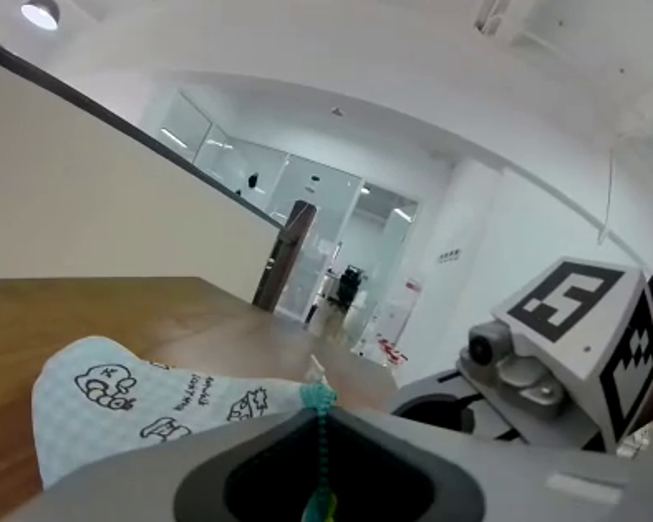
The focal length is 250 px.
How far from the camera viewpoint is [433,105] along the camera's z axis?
1.71m

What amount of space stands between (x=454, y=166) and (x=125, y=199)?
3.96 metres

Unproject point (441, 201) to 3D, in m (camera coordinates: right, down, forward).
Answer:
(1.634, -0.872, 3.382)

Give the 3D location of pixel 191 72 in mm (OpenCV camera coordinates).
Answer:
(-1358, -1977, 2090)

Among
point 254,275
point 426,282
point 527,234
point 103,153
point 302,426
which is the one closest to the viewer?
point 302,426

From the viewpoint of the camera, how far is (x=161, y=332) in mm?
311

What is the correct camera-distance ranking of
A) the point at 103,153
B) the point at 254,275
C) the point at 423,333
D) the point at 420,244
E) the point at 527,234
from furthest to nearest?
the point at 420,244, the point at 423,333, the point at 527,234, the point at 254,275, the point at 103,153

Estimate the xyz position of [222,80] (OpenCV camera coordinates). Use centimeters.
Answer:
(-101.1, -182.7, 213.9)

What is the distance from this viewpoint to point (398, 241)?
3.77m

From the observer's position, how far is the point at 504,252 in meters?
1.51

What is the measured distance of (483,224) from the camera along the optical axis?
5.545 ft

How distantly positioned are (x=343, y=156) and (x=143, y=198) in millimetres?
3570

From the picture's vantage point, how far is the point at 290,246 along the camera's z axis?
173.7cm

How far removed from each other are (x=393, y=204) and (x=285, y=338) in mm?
3704

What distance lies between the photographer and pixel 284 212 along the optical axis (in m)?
3.69

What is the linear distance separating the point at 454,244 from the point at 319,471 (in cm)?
241.6

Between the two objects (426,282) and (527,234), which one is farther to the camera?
(426,282)

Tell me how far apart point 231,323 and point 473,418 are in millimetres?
446

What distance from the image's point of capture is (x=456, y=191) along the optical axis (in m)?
2.88

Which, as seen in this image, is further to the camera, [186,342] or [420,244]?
[420,244]

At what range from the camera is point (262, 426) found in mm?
80

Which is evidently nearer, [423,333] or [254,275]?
[254,275]

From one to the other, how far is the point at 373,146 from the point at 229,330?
12.251ft
